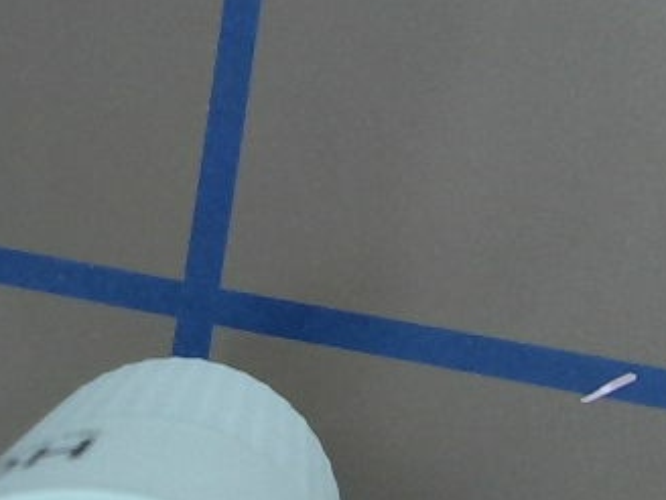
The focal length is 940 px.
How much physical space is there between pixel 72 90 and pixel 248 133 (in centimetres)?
5.0

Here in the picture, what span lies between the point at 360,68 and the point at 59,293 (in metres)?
0.101

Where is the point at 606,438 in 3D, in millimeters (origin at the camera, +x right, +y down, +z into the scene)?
(69, 47, 247)

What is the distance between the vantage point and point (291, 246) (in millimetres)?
248

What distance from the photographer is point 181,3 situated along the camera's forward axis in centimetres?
24.4

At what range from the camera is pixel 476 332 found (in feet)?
0.811

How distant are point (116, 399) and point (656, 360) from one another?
154 millimetres

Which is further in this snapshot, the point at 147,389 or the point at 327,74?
the point at 327,74

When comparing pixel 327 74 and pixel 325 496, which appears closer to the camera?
pixel 325 496

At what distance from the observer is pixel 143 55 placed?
0.246 meters

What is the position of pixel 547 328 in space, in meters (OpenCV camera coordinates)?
(0.054, 0.020, 0.246)

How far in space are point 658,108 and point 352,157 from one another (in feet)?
0.256

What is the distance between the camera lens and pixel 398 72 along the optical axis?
9.55 inches

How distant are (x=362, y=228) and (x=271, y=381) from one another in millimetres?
47

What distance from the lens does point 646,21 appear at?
238 mm

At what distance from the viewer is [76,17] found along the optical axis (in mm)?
246

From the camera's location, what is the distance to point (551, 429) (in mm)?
248

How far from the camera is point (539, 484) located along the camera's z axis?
24.9cm

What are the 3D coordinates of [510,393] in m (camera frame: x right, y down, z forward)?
(0.045, 0.036, 0.248)

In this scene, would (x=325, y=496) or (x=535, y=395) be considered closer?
(x=325, y=496)

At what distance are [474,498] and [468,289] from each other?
2.12 inches
